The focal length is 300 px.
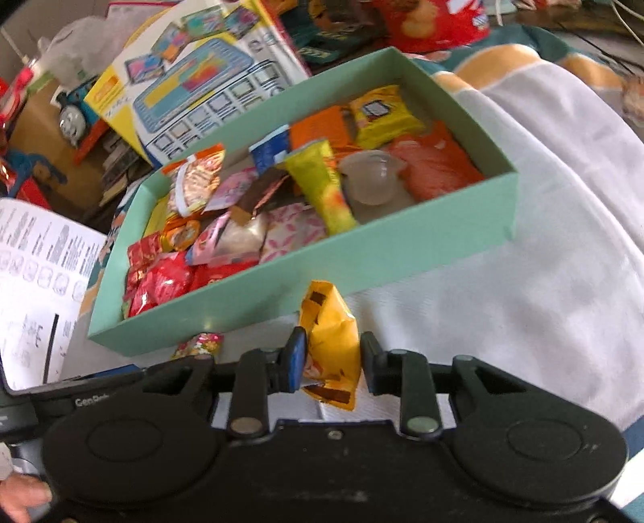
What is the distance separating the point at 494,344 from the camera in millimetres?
142

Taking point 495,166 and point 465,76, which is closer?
point 495,166

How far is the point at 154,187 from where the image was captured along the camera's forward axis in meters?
0.364

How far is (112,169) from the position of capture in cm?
55.3

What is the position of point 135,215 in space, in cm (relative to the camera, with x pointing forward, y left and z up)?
(33.6, 26.7, 6.7)

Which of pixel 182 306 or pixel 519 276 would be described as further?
pixel 182 306

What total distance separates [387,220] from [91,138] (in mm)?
709

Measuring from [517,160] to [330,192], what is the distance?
0.484 ft

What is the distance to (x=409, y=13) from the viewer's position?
0.273 m

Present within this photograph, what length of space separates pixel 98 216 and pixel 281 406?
793 millimetres

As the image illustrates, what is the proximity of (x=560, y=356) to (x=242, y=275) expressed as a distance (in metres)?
0.183

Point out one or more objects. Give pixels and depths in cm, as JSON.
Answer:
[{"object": "white cloth", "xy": [543, 282], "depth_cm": 14.4}, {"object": "orange packet", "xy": [332, 346], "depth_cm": 12.6}]

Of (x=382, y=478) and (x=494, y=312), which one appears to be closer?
(x=382, y=478)

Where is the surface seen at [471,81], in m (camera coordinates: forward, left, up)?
(0.258, -0.151, 0.203)

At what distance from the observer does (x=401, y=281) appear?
0.185 meters

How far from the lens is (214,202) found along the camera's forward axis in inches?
10.80

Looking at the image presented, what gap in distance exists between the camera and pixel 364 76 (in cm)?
28.1

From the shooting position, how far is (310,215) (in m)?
0.231
